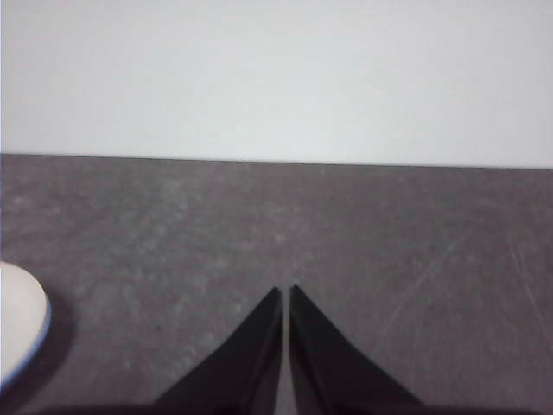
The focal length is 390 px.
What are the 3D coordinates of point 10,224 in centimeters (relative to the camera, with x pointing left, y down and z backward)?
(36.8, 2.4, -52.8)

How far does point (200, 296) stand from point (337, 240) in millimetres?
188

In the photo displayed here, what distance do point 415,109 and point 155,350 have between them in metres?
0.570

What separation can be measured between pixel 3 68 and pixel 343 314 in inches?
28.52

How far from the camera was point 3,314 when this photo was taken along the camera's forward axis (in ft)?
1.168

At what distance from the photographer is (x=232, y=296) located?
0.399 metres

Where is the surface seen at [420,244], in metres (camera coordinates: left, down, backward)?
(-0.173, 0.048, -0.493)

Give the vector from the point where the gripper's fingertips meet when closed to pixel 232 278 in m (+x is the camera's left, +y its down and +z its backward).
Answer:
(0.056, 0.050, -0.302)

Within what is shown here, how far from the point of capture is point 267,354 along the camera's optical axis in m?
0.089

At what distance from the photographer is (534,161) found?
0.717m

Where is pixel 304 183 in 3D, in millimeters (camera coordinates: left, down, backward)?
(-36, -38, -656)

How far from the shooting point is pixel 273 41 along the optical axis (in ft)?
2.121

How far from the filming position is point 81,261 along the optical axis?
0.452m

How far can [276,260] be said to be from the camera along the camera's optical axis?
0.456 m

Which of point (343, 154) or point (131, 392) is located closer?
point (131, 392)

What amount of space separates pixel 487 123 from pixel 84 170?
719 millimetres

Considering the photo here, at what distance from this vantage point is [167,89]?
2.269ft

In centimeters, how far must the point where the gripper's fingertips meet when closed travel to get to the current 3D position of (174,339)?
25.9

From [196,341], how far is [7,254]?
285mm

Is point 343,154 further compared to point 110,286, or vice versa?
point 343,154

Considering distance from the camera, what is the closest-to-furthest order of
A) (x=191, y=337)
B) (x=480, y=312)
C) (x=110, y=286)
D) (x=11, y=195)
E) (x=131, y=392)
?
(x=131, y=392) < (x=191, y=337) < (x=480, y=312) < (x=110, y=286) < (x=11, y=195)

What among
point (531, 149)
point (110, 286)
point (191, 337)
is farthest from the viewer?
point (531, 149)

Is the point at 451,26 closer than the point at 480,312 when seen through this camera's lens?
No

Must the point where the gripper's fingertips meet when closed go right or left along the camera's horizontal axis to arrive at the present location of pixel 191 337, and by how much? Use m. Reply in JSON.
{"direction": "left", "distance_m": 0.083}

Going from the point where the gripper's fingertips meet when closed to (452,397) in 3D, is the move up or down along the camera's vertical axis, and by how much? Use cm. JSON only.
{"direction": "down", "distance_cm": 11.6}

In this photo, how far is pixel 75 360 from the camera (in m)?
0.324

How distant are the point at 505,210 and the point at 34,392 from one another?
23.69 inches
